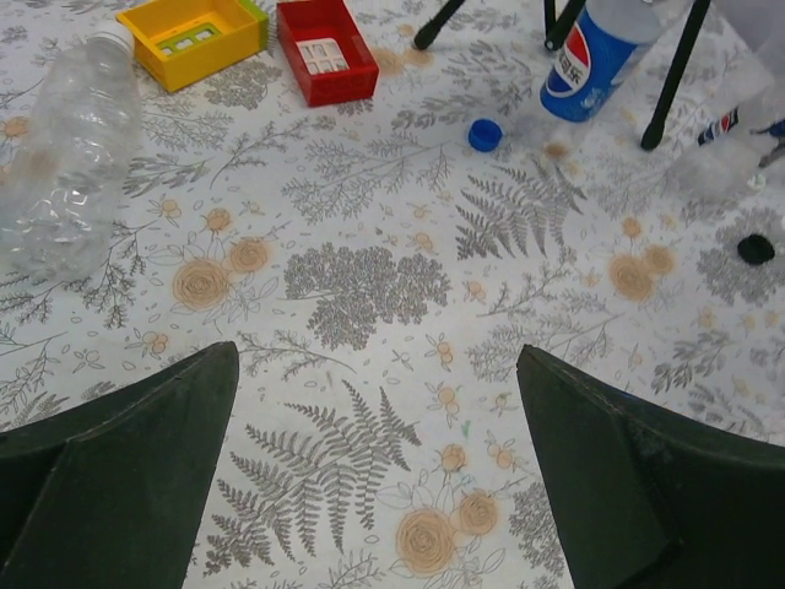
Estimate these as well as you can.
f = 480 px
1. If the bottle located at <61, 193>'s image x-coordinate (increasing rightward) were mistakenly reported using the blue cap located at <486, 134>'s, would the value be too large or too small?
Too large.
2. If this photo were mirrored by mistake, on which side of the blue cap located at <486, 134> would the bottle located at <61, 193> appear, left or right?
Right.
